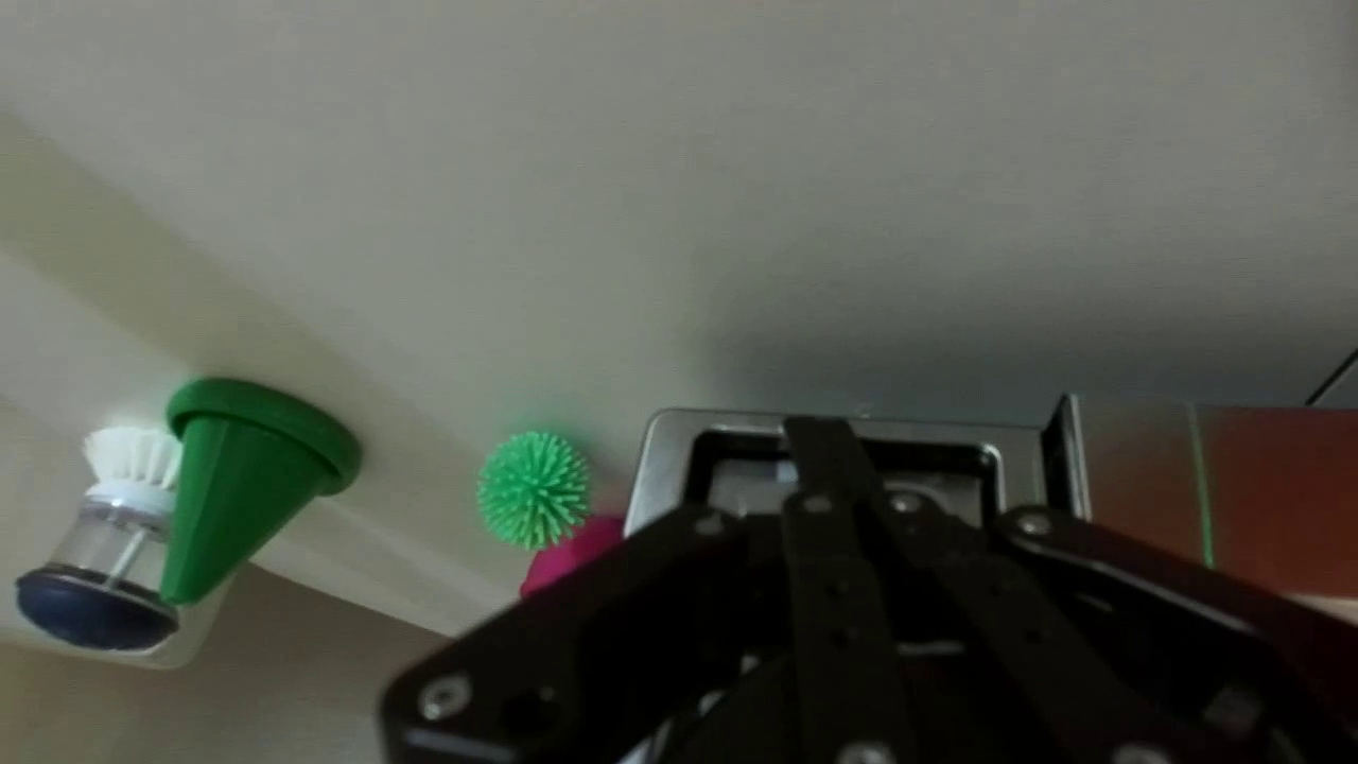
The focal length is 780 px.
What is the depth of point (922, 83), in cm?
13.4
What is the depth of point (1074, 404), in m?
0.15
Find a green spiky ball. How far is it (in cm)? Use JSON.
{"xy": [535, 475], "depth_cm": 25.0}
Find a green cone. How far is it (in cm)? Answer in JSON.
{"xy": [271, 454], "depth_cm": 28.0}
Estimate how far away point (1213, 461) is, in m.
0.15
